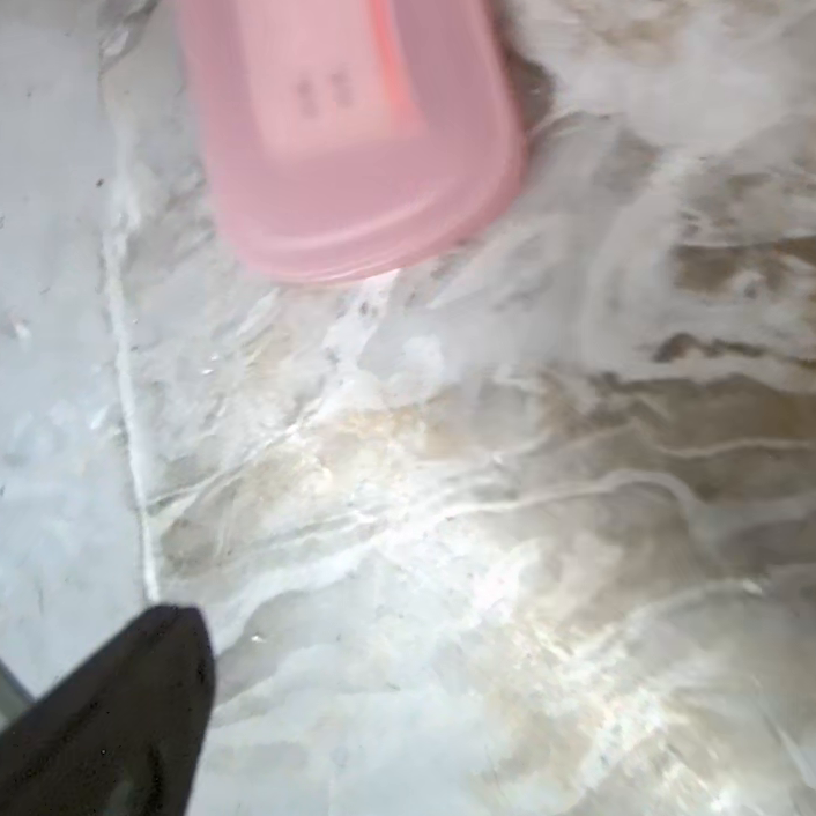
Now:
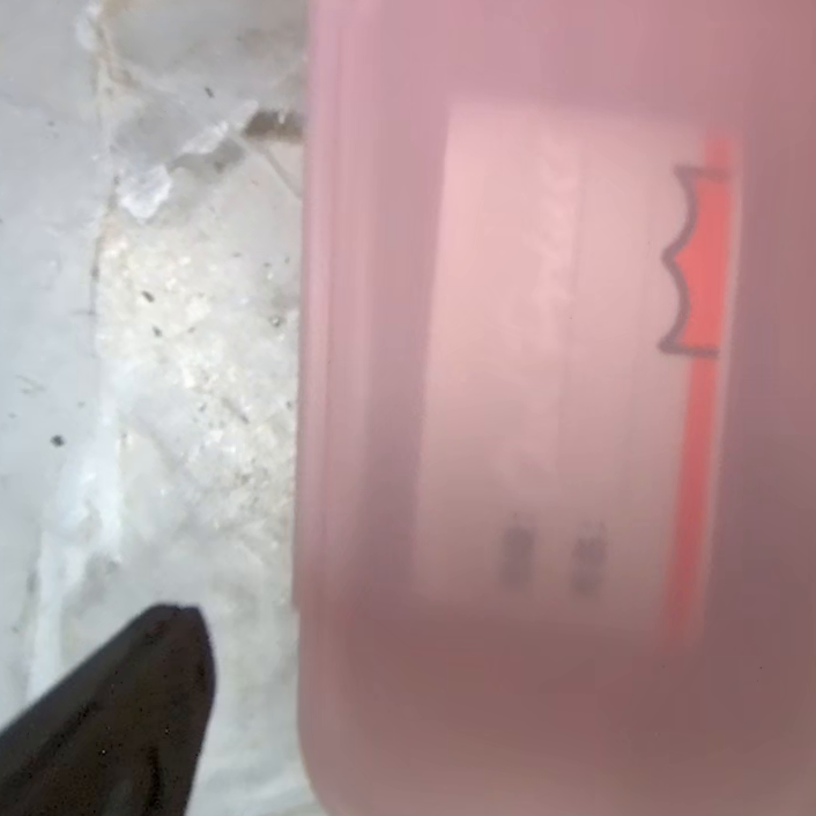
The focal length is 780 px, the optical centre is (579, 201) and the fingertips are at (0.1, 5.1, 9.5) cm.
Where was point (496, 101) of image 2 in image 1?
out of view
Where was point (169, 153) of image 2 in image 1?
[123, 16]
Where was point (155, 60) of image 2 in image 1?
out of view
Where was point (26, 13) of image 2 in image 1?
out of view
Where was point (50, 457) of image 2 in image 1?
[98, 193]
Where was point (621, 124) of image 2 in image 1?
out of view
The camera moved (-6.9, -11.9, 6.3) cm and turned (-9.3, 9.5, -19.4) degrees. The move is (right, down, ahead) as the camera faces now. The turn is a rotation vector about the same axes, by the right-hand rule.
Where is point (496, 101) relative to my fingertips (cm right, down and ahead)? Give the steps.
Match in image 1: out of view, so can't triangulate
Depth ≈ 11.6 cm
Right of the camera = (x - centre x) × depth / focal length = (496 - 579) × 11.6 / 780 = -1.2 cm
Down from the camera = (y - centre y) × depth / focal length = (101 - 201) × 11.6 / 780 = -1.5 cm
From the fingertips = (right, down, depth) - fingertips = (-1.2, -1.5, 11.6) - (0.1, 5.1, 9.5) = (-1.3, -6.6, 2.1) cm
Between the fingers? no
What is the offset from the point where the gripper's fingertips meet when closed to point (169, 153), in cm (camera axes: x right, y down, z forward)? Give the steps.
Match in image 1: (123, 16)
Lens distortion: small
With the camera's turn undone = (123, 16) rotated by (9.3, -9.5, 19.4) degrees = (20, -353)
Disparity in y = -353 - 153 = -506 px
Pixels from centre = -353 - 201 = -554 px
Depth = (focal length × move down - pixels from centre × move ahead) / disparity = (780 × (-11.9) - (-554) × 6.3) / (-506) = (-9282 - (-3490.2)) / (-506) = -5791.8 / (-506) = 11.4 cm
Right of the camera = (x - centre x) × depth / focal length = (169 - 579) × 11.4 / 780 = -6.0 cm
Down from the camera = (y - centre y) × depth / focal length = (153 - 201) × 11.4 / 780 = -0.7 cm
From the fingertips = (right, down, depth) - fingertips = (-6.0, -0.7, 11.4) - (0.1, 5.1, 9.5) = (-6.1, -5.8, 1.9) cm
Between the fingers? no
